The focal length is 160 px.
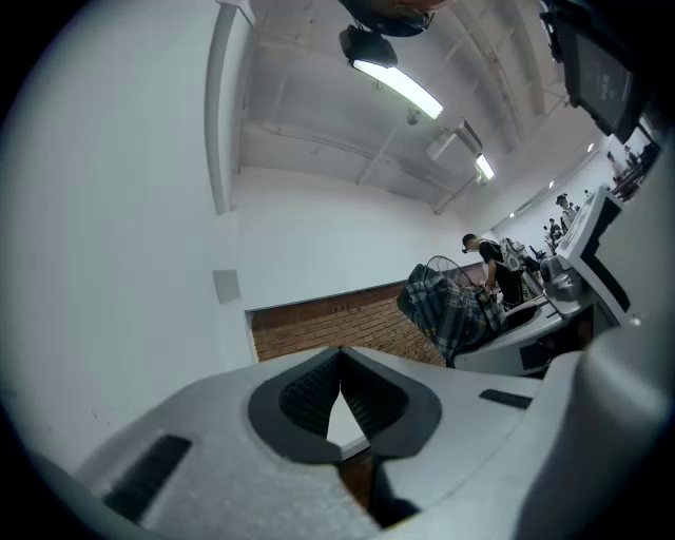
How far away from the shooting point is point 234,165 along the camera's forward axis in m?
1.360

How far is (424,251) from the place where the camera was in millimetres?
2299

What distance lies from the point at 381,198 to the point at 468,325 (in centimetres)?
270.1

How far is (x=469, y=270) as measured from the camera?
10.608 ft

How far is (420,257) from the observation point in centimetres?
216.3

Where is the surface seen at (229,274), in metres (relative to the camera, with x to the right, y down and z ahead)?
(-0.671, 0.028, 0.867)

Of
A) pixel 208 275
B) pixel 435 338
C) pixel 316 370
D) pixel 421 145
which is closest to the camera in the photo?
pixel 316 370

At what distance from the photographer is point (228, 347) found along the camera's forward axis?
803mm

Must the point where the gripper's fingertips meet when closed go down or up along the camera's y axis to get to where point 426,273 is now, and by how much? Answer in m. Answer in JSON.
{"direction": "up", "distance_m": 0.050}

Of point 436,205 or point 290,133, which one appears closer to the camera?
point 290,133

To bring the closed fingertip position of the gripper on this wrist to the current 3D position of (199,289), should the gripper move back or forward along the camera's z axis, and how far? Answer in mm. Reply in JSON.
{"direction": "forward", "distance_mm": 487}

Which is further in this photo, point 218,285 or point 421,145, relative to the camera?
point 421,145

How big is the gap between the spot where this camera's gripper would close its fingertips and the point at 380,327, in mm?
1581

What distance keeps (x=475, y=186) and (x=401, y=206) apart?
250.2 centimetres

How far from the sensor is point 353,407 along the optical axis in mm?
85

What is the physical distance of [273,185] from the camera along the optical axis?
1.603 meters

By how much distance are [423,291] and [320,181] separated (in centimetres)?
221.7

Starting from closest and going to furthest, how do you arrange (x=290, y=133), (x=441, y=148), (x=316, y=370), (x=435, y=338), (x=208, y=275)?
(x=316, y=370) → (x=435, y=338) → (x=208, y=275) → (x=290, y=133) → (x=441, y=148)

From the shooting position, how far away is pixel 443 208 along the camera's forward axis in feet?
11.171

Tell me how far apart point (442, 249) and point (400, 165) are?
169.0 cm

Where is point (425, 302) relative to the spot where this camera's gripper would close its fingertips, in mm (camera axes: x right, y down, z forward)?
(76, -22, 31)

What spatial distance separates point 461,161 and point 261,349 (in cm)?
360.8

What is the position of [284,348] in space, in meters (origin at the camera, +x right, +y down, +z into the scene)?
(-0.418, 0.605, 1.119)

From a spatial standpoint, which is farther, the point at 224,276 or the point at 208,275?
the point at 224,276

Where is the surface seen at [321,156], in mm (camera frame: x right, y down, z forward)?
(-225, -1482, 1805)

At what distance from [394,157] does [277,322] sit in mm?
2736

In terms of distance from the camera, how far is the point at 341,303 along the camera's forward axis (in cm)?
149.2
